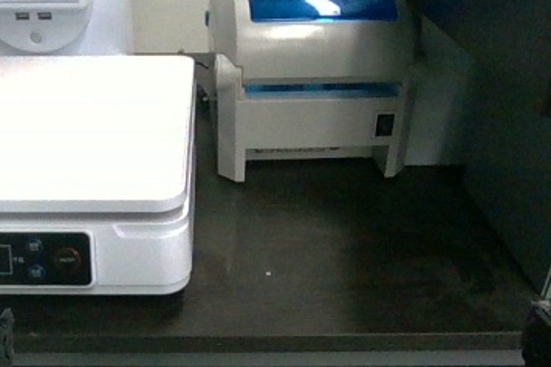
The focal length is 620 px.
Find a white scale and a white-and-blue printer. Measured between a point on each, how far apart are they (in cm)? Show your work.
White scale: pixel (3, 217), depth: about 38.4 cm
White-and-blue printer: pixel (310, 41), depth: about 50.8 cm
Gap in the image plane: about 25.3 cm
Depth gap = 50.8 - 38.4 = 12.4 cm
Straight-line distance = sqrt(gap in the image plane^2 + depth gap^2) = sqrt(25.3^2 + 12.4^2) = 28.2 cm
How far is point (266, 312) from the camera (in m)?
0.42
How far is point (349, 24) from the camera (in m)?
0.51
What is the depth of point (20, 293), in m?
0.40
